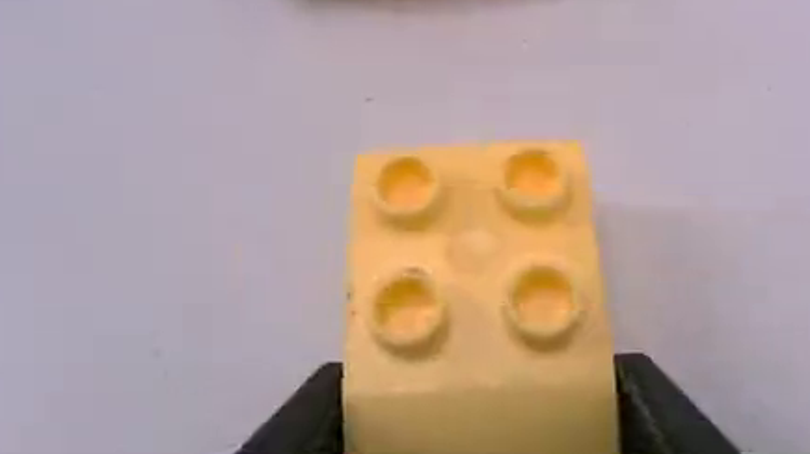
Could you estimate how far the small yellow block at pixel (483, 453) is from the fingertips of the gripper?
0.015 metres
